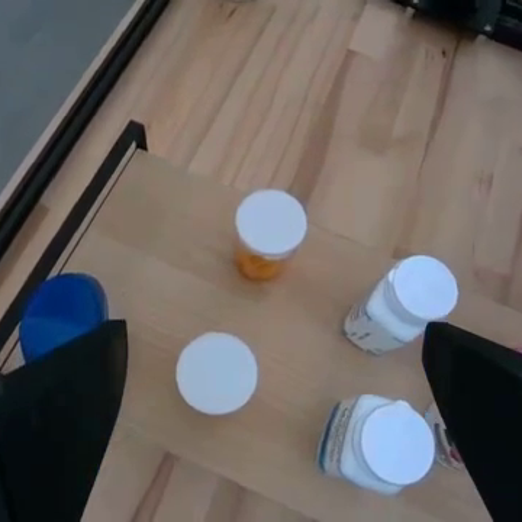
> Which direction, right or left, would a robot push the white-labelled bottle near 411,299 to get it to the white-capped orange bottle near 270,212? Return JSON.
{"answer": "left"}
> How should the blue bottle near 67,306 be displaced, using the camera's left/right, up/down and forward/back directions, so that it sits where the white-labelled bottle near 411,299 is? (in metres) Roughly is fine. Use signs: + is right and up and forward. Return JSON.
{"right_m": 0.19, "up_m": 0.00, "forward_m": 0.04}
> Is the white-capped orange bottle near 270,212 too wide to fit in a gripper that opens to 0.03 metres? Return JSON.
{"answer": true}
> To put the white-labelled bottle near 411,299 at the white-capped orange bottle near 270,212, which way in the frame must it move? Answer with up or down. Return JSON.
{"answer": "up"}
